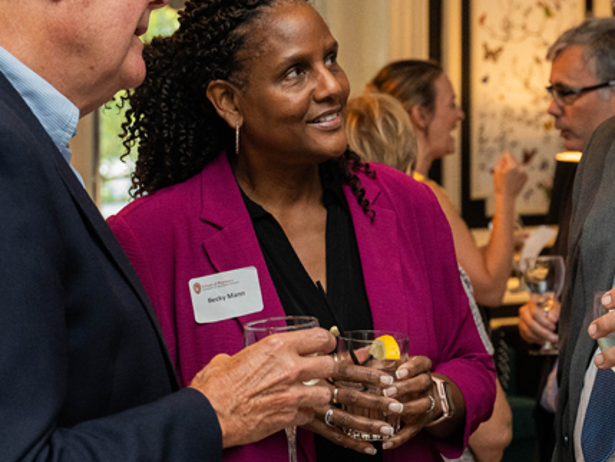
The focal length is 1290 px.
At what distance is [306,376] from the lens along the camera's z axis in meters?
1.51

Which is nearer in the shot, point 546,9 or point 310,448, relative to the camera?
point 310,448

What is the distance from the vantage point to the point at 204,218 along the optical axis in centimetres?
202

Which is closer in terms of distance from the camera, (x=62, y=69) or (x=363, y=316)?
(x=62, y=69)

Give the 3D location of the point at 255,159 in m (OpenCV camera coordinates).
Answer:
(-0.08, -0.12, 2.10)

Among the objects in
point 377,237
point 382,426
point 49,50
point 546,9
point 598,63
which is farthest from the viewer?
point 546,9

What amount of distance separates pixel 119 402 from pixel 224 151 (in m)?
0.86

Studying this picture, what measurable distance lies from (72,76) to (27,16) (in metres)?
0.08

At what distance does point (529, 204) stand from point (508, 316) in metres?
0.75

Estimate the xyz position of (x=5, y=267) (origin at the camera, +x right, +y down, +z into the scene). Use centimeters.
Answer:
(-28, 3, 121)

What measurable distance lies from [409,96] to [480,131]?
1.98 m

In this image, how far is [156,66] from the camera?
7.28 ft

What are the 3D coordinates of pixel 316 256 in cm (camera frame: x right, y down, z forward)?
(1, 4, 207)

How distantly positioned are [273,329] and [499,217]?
282 cm

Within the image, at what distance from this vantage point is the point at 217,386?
142 centimetres

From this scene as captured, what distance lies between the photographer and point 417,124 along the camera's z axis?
14.0 ft

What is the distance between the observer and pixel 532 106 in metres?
6.31

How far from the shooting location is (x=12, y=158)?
1.24 m

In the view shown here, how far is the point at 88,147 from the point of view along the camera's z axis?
5546mm

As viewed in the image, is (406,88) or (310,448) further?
(406,88)

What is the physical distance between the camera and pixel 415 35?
238 inches

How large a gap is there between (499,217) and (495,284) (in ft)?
1.44

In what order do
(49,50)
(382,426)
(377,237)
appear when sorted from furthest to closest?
(377,237) > (382,426) > (49,50)
